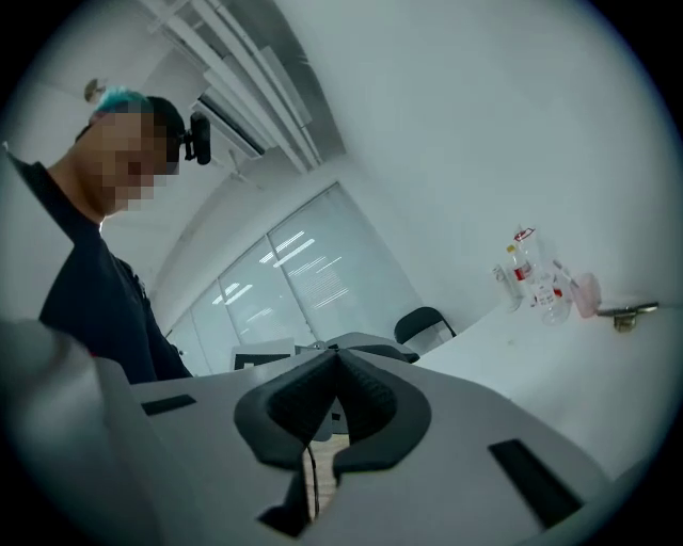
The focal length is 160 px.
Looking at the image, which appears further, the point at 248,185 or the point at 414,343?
the point at 248,185

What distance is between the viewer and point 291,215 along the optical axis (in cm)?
192.7

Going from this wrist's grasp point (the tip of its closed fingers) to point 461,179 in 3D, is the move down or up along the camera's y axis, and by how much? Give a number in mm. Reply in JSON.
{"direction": "up", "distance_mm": 414}

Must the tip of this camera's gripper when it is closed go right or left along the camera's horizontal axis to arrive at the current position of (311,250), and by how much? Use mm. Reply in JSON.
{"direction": "left", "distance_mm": 303}

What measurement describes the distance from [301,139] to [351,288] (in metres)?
1.702

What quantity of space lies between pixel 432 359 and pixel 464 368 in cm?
17.7

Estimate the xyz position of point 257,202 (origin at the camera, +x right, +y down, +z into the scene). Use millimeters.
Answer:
(-1169, -992, 2097)

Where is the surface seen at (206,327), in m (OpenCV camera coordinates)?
(-2.253, 0.986, 2.219)

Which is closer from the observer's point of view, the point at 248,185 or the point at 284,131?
the point at 284,131

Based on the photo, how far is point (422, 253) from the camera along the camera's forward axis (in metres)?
1.388

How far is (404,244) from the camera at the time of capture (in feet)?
4.875

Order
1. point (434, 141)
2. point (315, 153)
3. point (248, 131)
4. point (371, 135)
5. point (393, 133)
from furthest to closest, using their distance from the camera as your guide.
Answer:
point (315, 153) > point (248, 131) > point (371, 135) > point (393, 133) > point (434, 141)

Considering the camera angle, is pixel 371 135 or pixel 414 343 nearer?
pixel 371 135

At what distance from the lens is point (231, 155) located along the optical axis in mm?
1696

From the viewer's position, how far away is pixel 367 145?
110.3cm

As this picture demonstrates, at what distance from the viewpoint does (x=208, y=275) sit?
7.394 feet

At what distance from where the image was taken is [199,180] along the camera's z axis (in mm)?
1729

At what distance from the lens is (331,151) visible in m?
1.850

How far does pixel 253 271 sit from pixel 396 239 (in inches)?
70.98

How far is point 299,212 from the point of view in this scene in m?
1.904

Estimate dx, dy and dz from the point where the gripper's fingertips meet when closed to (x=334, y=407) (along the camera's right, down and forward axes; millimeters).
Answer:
(3, 80, 21)

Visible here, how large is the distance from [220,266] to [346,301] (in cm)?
203.9

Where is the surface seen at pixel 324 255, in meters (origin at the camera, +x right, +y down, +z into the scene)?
(-0.147, -0.163, 1.743)

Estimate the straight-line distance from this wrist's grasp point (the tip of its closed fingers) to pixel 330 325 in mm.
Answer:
1631

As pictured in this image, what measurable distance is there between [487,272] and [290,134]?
2.061 m

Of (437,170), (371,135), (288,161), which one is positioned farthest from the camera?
(288,161)

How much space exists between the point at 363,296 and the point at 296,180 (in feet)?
5.614
